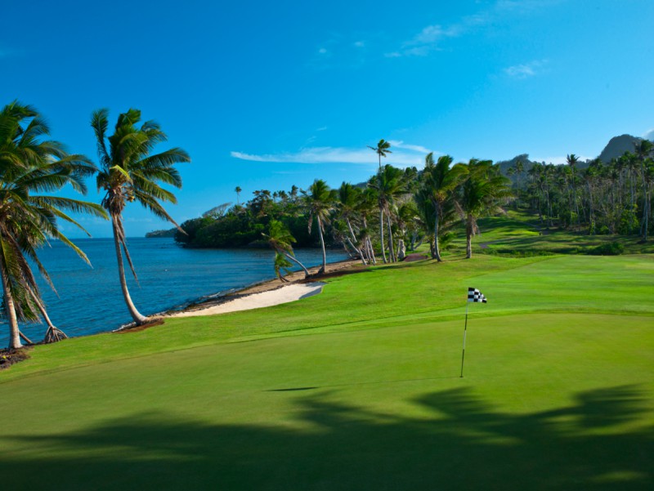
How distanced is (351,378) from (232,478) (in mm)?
3545

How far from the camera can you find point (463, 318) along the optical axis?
13805 mm

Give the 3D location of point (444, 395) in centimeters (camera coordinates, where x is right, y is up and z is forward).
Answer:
(183, -233, 624)

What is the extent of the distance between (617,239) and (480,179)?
3701 cm

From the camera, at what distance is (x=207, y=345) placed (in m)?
13.9

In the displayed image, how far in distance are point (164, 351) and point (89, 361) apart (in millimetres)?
2341

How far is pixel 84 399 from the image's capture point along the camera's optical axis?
801 cm

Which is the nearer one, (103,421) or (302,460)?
(302,460)

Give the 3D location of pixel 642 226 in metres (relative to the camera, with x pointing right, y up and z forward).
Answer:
(50.08, 2.99, 63.69)

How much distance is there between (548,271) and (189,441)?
92.8 ft

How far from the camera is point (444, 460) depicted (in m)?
4.27

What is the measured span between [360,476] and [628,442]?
9.65ft

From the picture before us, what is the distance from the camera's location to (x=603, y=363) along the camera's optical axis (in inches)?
289

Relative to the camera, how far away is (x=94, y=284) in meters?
56.1

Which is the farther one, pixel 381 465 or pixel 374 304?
pixel 374 304

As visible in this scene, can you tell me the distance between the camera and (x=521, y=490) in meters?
3.65

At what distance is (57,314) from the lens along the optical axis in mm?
36312

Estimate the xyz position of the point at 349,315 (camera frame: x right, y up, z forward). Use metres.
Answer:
(1.04, -3.26, 18.59)

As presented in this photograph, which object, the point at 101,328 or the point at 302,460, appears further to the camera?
the point at 101,328

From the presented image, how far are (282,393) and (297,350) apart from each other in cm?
363

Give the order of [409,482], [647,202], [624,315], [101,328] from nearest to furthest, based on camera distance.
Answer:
[409,482] < [624,315] < [101,328] < [647,202]

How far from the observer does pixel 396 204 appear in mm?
47344

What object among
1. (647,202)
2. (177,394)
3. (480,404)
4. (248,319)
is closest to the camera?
(480,404)
